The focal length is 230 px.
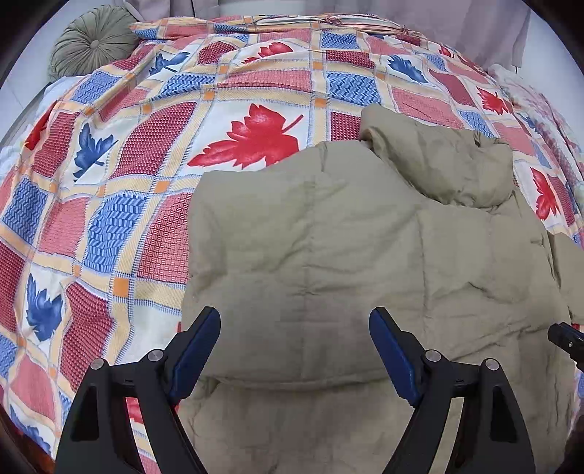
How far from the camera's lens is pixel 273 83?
27.5 cm

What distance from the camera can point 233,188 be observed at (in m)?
0.183

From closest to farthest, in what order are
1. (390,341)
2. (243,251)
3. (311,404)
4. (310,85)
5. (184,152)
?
(390,341)
(311,404)
(243,251)
(184,152)
(310,85)

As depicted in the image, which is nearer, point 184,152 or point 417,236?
point 417,236

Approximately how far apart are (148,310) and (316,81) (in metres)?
0.396

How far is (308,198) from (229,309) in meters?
0.105

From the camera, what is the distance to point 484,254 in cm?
16.8

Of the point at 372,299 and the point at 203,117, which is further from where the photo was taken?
the point at 203,117

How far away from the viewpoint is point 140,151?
24.0 centimetres

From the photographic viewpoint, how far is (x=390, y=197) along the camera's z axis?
18.9 centimetres

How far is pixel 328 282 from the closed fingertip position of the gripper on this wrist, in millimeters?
38

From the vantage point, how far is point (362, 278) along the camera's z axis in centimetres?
15.8

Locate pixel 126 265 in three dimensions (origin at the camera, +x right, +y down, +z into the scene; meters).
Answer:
(-0.161, 0.016, 0.173)

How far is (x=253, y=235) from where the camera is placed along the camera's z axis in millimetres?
171

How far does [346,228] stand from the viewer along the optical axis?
0.564 ft

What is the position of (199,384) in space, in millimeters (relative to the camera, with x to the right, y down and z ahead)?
(-74, 105, 140)

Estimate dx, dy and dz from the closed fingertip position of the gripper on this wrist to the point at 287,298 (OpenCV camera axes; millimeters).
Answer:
(-5, 0, 26)

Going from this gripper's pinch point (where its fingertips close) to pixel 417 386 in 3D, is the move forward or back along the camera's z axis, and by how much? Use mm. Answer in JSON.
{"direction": "back", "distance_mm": 71}

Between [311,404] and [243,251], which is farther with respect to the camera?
[243,251]

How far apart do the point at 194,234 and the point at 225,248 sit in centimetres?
2.9

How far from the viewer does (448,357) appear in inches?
5.50

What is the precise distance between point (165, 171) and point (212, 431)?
271mm

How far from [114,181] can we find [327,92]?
0.342 meters

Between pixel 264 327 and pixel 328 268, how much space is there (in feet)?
0.201

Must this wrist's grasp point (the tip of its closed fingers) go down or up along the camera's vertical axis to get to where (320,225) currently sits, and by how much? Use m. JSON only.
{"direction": "up", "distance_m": 0.053}

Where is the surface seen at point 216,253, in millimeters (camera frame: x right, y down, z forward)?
(-58, 3, 163)

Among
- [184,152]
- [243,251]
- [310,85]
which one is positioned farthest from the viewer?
[310,85]
